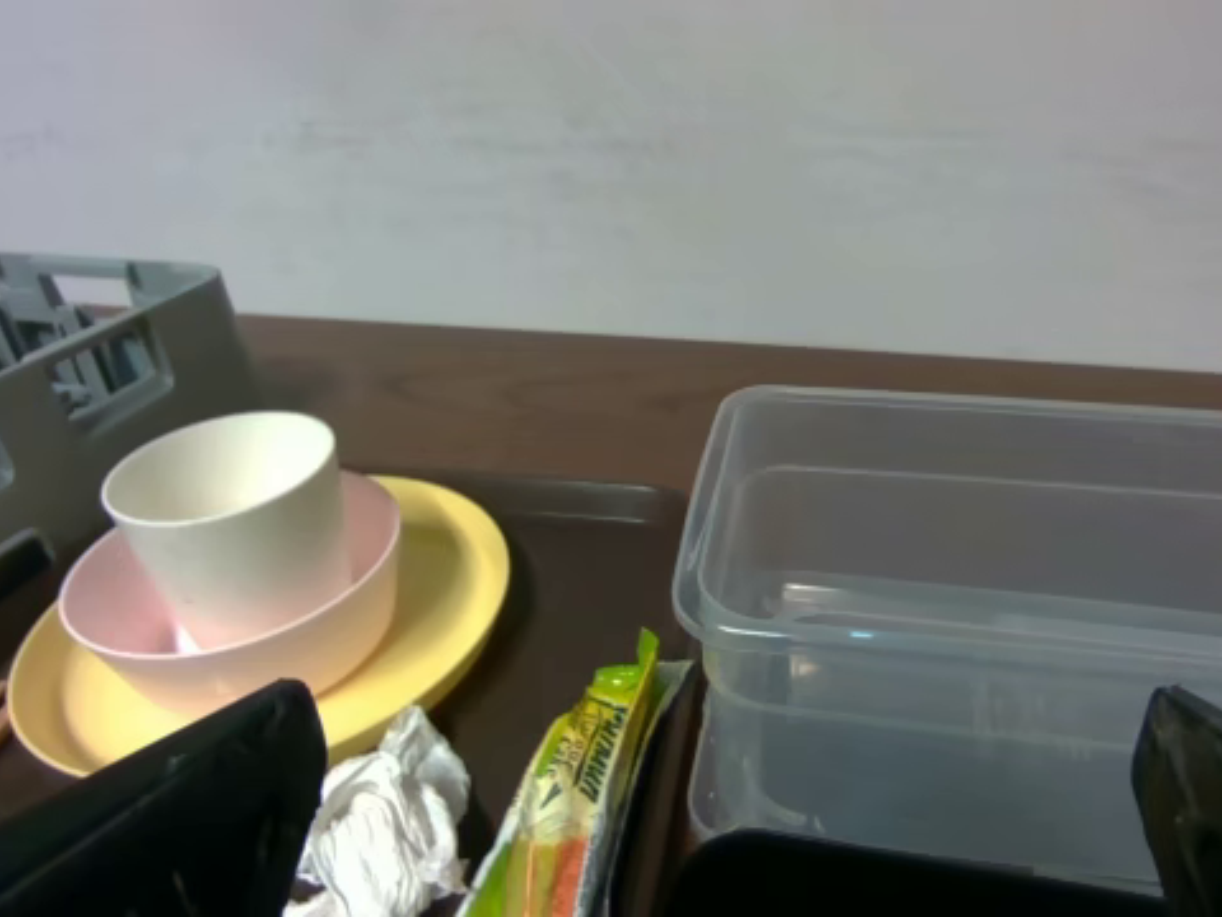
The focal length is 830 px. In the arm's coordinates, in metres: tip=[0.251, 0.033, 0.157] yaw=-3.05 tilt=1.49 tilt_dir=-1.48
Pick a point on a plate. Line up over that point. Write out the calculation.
Plate: pixel (82, 722)
Going straight down, the gripper lands: below the picture
Gap right in the picture ≈ -0.240 m
Gap up in the picture ≈ 0.149 m
Picture right, in the arm's axes = (cos(yaw), sin(yaw)) = (cos(-3.05), sin(-3.05)) = (-0.996, -0.091)
Picture up, in the arm's axes = (-sin(yaw), cos(yaw)) = (0.091, -0.996)
Move = gap right · picture right + gap up · picture up = -0.240 · (-0.996, -0.091) + 0.149 · (0.091, -0.996) = (0.253, -0.127) m
New position = tip + move = (0.251, 0.033) + (0.253, -0.127) = (0.504, -0.094) m
Distance to move = √(0.253² + (-0.127)²) = 0.283 m
Lined up before the move (within 0.02 m)? 0.283 ≥ 0.02, so no
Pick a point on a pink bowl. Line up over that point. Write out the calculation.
Pink bowl: pixel (192, 678)
Going straight down, the gripper lands: below the picture
Gap right in the picture ≈ -0.189 m
Gap up in the picture ≈ 0.145 m
Picture right, in the arm's axes = (cos(yaw), sin(yaw)) = (cos(-3.05), sin(-3.05)) = (-0.996, -0.091)
Picture up, in the arm's axes = (-sin(yaw), cos(yaw)) = (0.091, -0.996)
Move = gap right · picture right + gap up · picture up = -0.189 · (-0.996, -0.091) + 0.145 · (0.091, -0.996) = (0.201, -0.127) m
New position = tip + move = (0.251, 0.033) + (0.201, -0.127) = (0.452, -0.094) m
Distance to move = √(0.201² + (-0.127)²) = 0.238 m
Lined up before the move (within 0.02 m)? 0.238 ≥ 0.02, so no
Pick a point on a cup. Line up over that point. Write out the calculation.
Cup: pixel (225, 469)
Going straight down, the gripper lands: below the picture
Gap right in the picture ≈ -0.189 m
Gap up in the picture ≈ 0.201 m
Picture right, in the arm's axes = (cos(yaw), sin(yaw)) = (cos(-3.05), sin(-3.05)) = (-0.996, -0.091)
Picture up, in the arm's axes = (-sin(yaw), cos(yaw)) = (0.091, -0.996)
Move = gap right · picture right + gap up · picture up = -0.189 · (-0.996, -0.091) + 0.201 · (0.091, -0.996) = (0.207, -0.183) m
New position = tip + move = (0.251, 0.033) + (0.207, -0.183) = (0.458, -0.150) m
Distance to move = √(0.207² + (-0.183)²) = 0.276 m
Lined up before the move (within 0.02 m)? 0.276 ≥ 0.02, so no
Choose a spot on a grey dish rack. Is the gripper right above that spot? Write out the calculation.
Grey dish rack: pixel (77, 352)
Going straight down, the gripper lands: below the picture
Gap right in the picture ≈ -0.306 m
Gap up in the picture ≈ 0.294 m
Picture right, in the arm's axes = (cos(yaw), sin(yaw)) = (cos(-3.05), sin(-3.05)) = (-0.996, -0.091)
Picture up, in the arm's axes = (-sin(yaw), cos(yaw)) = (0.091, -0.996)
Move = gap right · picture right + gap up · picture up = -0.306 · (-0.996, -0.091) + 0.294 · (0.091, -0.996) = (0.332, -0.265) m
New position = tip + move = (0.251, 0.033) + (0.332, -0.265) = (0.583, -0.232) m
Distance to move = √(0.332² + (-0.265)²) = 0.425 m
Lined up (within 0.02 m)? 0.425 ≥ 0.02, so no
